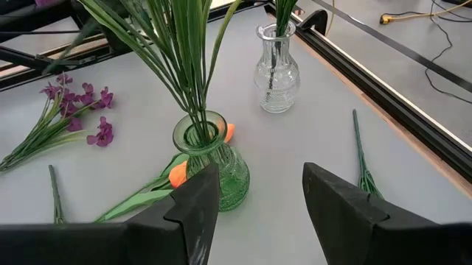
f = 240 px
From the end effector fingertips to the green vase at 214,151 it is 11.7 cm.
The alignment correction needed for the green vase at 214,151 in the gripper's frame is 3.5 cm to the left and 3.8 cm down.
